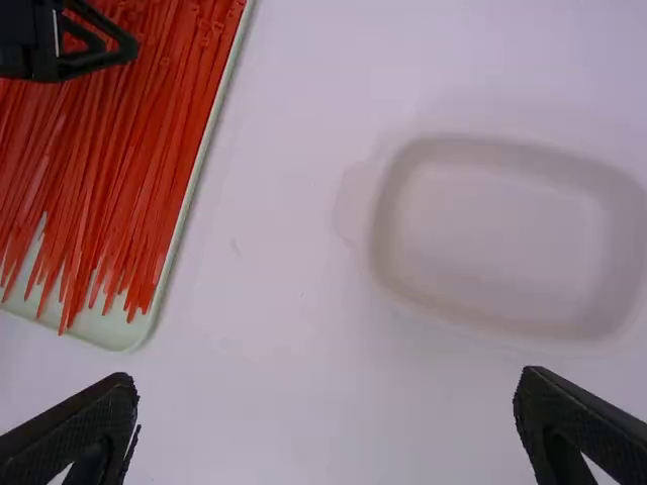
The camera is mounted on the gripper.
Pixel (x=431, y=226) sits 0.318 metres from the camera.
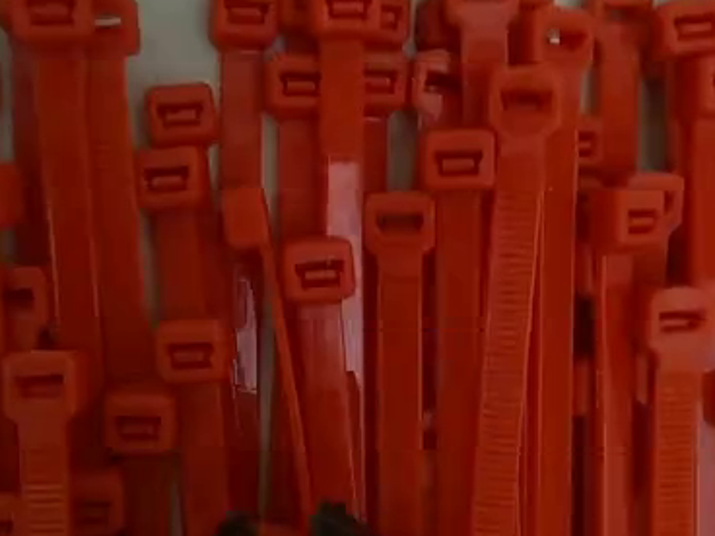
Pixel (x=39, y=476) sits 0.089 metres from the camera.
